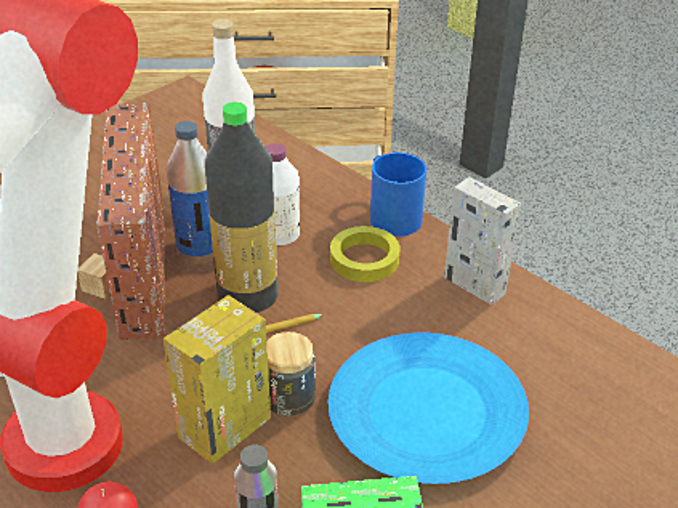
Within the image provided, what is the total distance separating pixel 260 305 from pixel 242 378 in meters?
0.25

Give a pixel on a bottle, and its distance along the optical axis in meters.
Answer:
[257,491], 1.054 meters

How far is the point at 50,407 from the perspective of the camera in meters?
1.09

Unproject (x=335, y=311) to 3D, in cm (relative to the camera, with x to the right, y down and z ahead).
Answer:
(-0.4, 8.4, 139.5)

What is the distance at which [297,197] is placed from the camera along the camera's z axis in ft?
4.85

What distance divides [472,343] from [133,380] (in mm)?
458

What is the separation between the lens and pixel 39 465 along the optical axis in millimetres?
1135

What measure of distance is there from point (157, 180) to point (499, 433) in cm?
64.9

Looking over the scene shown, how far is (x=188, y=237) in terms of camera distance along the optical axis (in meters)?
1.44

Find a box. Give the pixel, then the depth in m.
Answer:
(481, 239), 1.358 m

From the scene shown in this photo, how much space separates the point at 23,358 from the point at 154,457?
0.25 meters

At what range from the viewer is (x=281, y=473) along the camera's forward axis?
1169mm

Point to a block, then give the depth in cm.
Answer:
[93, 276], 139.1 cm

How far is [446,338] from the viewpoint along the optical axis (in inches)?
52.28

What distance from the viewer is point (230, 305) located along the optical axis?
1.14m

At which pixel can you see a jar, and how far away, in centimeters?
(290, 374), 119.1 centimeters

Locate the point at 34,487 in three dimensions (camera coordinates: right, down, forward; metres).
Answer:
(-0.357, 0.275, 1.143)

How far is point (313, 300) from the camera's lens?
1.41 m
